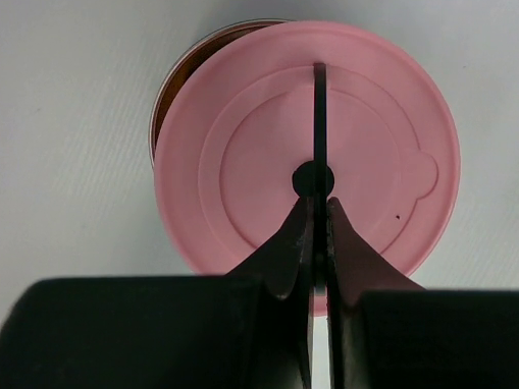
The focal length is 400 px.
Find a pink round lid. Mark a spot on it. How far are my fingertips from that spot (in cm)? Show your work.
Where the fingertips would meet: pixel (318, 207), depth ≈ 14.9 cm
Pink round lid: pixel (237, 130), depth ≈ 16.6 cm
Ahead = object depth - fingertip depth = 16.6 - 14.9 = 1.7 cm
Right of the fingertips ≈ -3.4 cm
Down from the fingertips ≈ -3.0 cm
Distance = √(ahead² + right² + down²) = √(1.7² + (-3.4)² + (-3.0)²) = 4.8 cm
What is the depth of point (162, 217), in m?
0.160
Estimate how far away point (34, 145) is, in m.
0.238
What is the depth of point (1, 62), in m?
0.225
